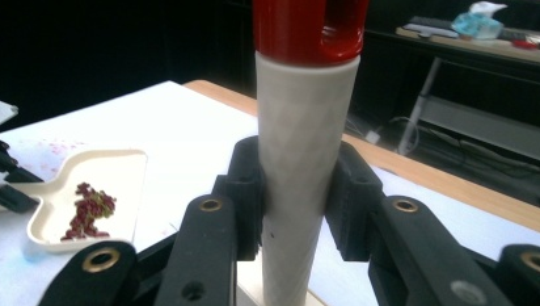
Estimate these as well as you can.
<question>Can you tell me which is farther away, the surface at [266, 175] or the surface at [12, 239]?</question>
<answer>the surface at [12, 239]</answer>
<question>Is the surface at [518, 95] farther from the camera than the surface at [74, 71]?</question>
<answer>yes</answer>
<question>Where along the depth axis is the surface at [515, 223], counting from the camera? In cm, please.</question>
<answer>38.0 centimetres</answer>
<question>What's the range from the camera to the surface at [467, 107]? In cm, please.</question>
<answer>145.0 centimetres</answer>
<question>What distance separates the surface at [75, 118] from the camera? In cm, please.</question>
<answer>52.6 centimetres</answer>
